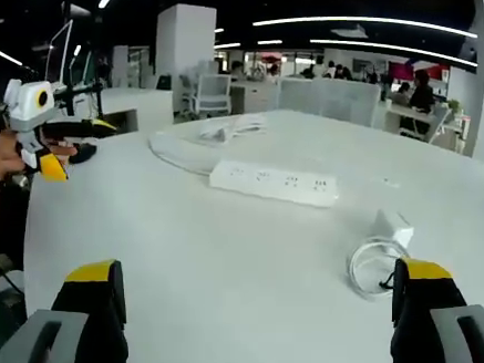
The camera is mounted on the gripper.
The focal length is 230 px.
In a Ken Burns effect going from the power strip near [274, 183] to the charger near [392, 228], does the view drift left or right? Right.
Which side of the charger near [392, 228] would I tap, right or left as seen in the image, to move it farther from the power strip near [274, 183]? Left.
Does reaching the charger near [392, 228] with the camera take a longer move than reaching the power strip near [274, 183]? No.
